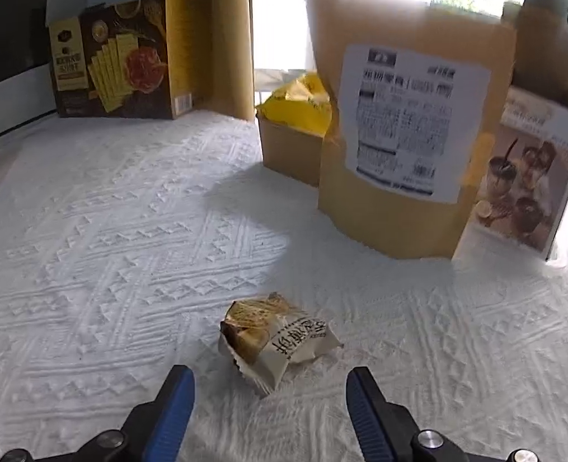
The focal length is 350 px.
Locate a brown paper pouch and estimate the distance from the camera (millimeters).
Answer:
(409, 149), 209 millimeters

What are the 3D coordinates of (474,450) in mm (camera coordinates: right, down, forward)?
(95, 101, 121)

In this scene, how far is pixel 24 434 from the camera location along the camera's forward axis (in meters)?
0.116

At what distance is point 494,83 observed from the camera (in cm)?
16.8

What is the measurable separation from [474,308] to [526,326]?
4.3cm

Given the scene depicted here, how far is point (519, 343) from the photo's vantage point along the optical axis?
17.5cm

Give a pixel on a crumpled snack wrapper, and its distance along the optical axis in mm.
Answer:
(277, 339), 147 mm

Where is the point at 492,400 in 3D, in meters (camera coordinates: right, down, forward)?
(0.115, 0.086, 0.143)

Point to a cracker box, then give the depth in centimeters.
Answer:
(123,65), 48.1 centimeters

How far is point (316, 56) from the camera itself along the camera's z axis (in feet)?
0.730

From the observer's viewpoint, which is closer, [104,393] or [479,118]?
[104,393]

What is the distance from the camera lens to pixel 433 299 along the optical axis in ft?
0.684

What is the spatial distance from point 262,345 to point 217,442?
5.0 cm

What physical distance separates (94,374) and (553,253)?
0.377 m

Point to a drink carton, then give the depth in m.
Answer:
[526,171], 0.217 m

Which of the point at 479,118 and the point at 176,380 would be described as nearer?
the point at 176,380

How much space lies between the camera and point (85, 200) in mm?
309

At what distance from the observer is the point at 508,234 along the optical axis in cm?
24.6

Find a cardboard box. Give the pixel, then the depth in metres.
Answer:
[291, 149], 0.326 metres

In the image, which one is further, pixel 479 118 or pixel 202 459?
pixel 479 118

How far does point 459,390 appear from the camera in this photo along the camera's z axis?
0.494 ft

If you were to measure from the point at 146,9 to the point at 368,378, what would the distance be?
55.4 cm
